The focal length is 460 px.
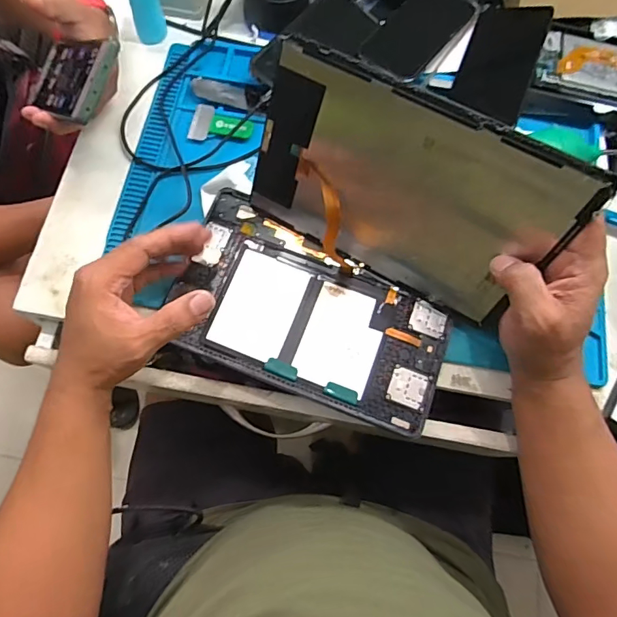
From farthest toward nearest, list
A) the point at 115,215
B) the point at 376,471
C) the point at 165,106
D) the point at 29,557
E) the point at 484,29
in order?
the point at 376,471
the point at 484,29
the point at 165,106
the point at 115,215
the point at 29,557

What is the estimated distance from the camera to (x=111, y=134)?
1.559ft

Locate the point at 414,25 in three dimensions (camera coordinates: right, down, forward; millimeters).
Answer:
(117, -326, 537)

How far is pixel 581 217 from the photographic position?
0.329 m

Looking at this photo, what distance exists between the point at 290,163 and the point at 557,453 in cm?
32.1

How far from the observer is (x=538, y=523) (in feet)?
1.292

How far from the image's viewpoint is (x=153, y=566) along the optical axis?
440 millimetres

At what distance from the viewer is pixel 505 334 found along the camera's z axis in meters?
0.373

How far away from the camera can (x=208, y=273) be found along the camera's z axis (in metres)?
0.434

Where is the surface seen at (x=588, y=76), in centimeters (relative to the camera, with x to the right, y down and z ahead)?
(29.4, -24.7, 51.3)

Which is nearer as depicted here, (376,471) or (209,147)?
(209,147)

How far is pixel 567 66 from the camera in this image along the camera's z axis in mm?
514

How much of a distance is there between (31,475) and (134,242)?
200 millimetres

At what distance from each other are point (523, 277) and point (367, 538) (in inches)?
9.73

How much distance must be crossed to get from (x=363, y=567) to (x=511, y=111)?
0.441m

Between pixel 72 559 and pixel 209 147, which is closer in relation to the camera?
pixel 72 559

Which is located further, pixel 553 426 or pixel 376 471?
pixel 376 471

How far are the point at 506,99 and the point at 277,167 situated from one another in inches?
10.09

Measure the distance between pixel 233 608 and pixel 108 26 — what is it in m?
0.570

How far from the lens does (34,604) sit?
0.320 metres

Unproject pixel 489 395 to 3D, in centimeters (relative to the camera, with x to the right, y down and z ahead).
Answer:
(15.8, 7.7, 42.2)

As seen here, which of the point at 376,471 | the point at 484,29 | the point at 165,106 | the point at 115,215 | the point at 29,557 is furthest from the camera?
the point at 376,471

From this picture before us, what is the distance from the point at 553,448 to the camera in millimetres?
374
